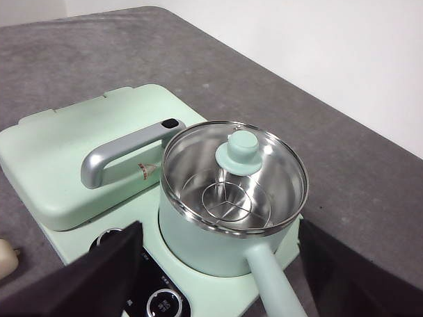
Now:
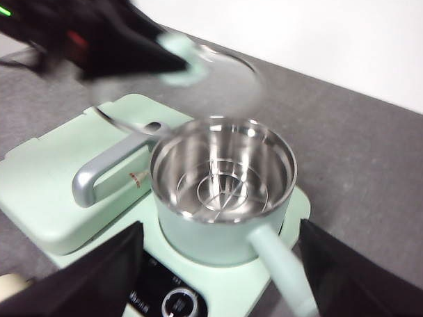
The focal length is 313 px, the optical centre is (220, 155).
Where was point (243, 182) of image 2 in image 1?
[248, 196]
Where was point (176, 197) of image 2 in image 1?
[180, 196]
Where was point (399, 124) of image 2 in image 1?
[405, 170]
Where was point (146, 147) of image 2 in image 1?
[160, 141]
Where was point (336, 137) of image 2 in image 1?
[342, 169]
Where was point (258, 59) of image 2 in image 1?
[280, 77]
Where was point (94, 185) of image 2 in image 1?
[104, 169]
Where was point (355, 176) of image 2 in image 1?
[354, 211]
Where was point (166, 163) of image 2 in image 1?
[179, 159]
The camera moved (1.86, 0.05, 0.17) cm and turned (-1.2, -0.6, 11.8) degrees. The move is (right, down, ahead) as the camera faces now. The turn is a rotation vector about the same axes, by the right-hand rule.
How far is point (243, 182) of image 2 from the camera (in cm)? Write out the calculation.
In image 1: (248, 196)
Lens distortion: small
Corrected for the turn = (248, 196) rotated by (1.2, 0.6, -11.8) degrees = (258, 183)
Shift in x = 258 - 243 = 15 px
Pixels from centre = 258 - 220 = 38 px
Depth = (focal length * move right - pixels from centre * move ahead) / shift = (313 * 1.86 - 38 * 0.17) / 15 = (582.18 - 6.46) / 15 = 575.72 / 15 = 38.4 cm
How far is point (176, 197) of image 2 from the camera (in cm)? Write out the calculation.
In image 1: (180, 196)
Lens distortion: small
Corrected for the turn = (180, 196) rotated by (1.2, 0.6, -11.8) degrees = (192, 196)
Shift in x = 192 - 176 = 16 px
Pixels from centre = 192 - 220 = -28 px
Depth = (focal length * move right - pixels from centre * move ahead) / shift = (313 * 1.86 - (-28) * 0.17) / 16 = (582.18 - (-4.76)) / 16 = 586.94 / 16 = 36.7 cm
